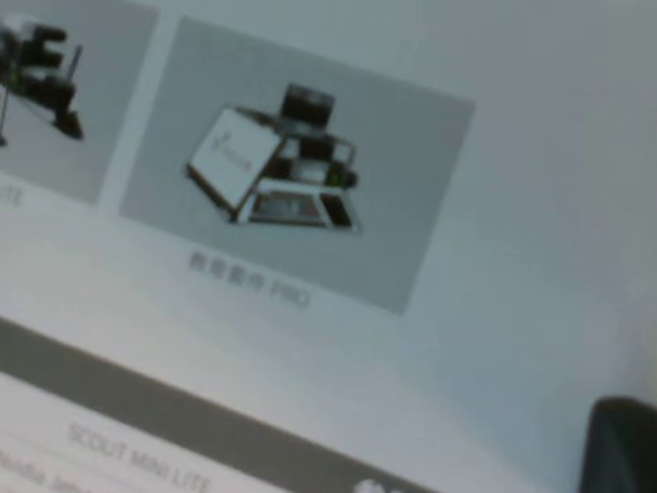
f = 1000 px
How far from the spot at (166, 193) is the spot at (457, 52), in centimeters? Roughly is fine.
The Euclidean distance from the spot at (457, 52) to the spot at (166, 193) measures 5 cm.

Camera-to-spot at (166, 193) range, in centimeters? Roughly is fine.
The distance from the camera to the spot at (166, 193) is 14 cm.

From where this photo was taken, how far away is the spot at (138, 163), in centimeters? Roughly is fine.
The spot at (138, 163) has a depth from the camera of 14 cm.

In this picture, how far from the camera is the spot at (613, 244), in centimeters? Roughly is fine.
From where the picture was taken, the spot at (613, 244) is about 13 cm away.

